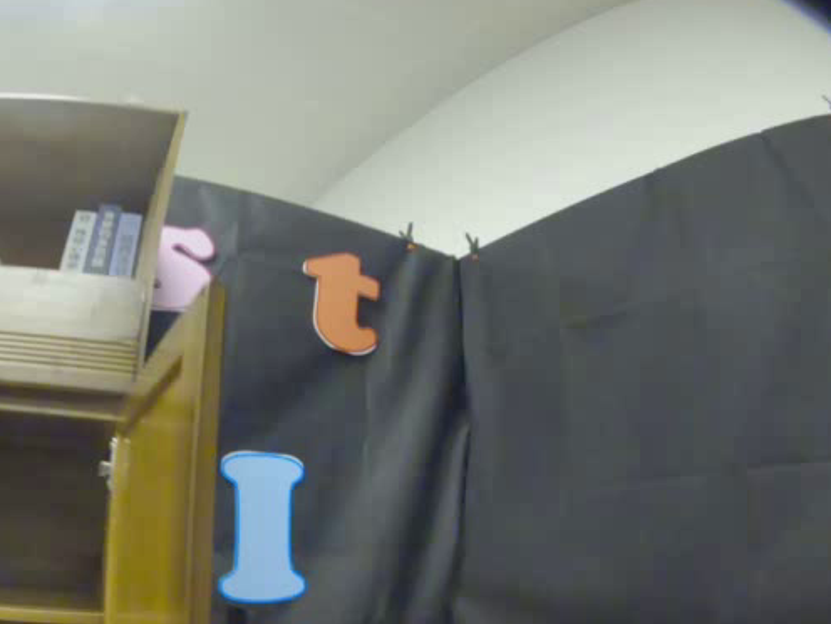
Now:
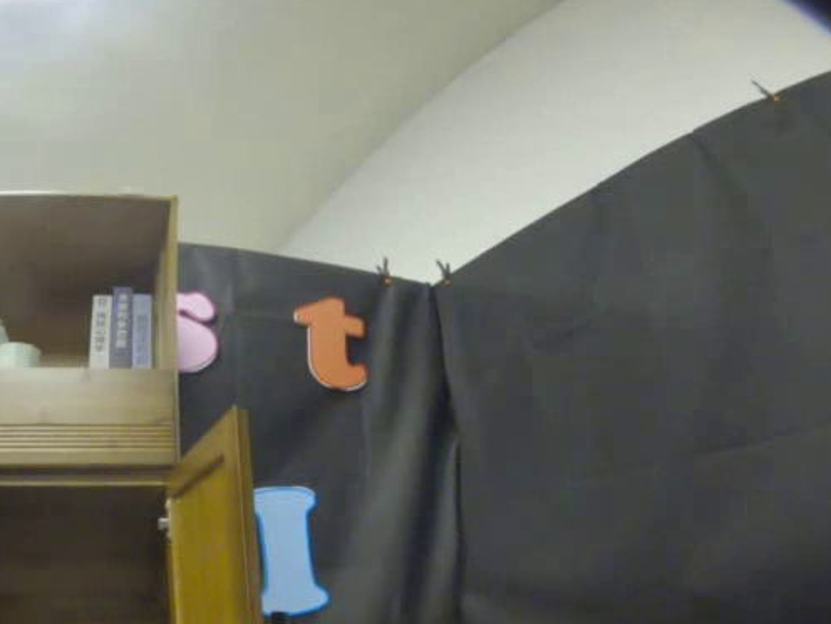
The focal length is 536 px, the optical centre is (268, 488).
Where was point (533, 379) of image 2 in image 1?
[562, 365]
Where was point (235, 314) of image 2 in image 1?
[237, 256]
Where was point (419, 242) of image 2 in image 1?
[446, 220]
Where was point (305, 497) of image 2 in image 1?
[292, 468]
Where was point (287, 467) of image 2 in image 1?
[275, 432]
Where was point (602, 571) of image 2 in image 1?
[620, 586]
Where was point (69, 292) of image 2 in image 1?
[55, 216]
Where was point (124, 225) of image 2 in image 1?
[123, 140]
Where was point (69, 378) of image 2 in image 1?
[17, 279]
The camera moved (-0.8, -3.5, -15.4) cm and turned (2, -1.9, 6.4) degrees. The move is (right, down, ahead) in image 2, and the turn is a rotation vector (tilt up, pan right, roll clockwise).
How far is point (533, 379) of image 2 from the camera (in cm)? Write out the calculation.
Match in image 1: (562, 365)
Lens distortion: too large to triangulate
Depth by eye ≈ 107.8 cm
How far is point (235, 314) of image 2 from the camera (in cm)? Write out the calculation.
Match in image 1: (237, 256)
Lens distortion: too large to triangulate
Depth by eye ≈ 122.7 cm
